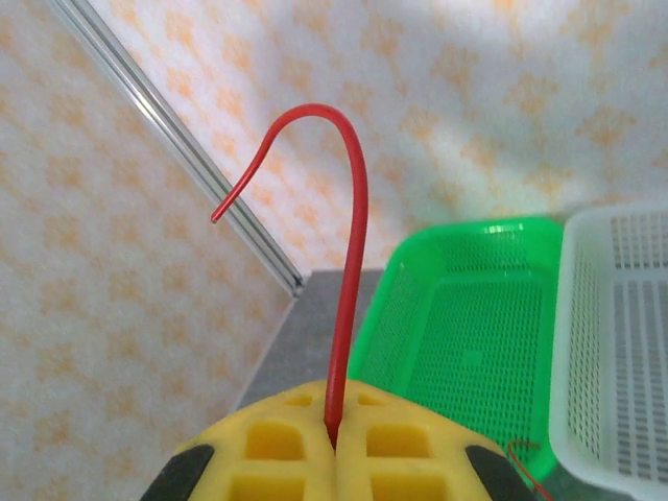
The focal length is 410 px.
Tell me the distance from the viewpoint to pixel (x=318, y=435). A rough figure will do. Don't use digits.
seven centimetres

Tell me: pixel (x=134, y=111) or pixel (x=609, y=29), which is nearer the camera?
pixel (x=609, y=29)

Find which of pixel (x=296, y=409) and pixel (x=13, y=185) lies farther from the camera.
pixel (x=13, y=185)

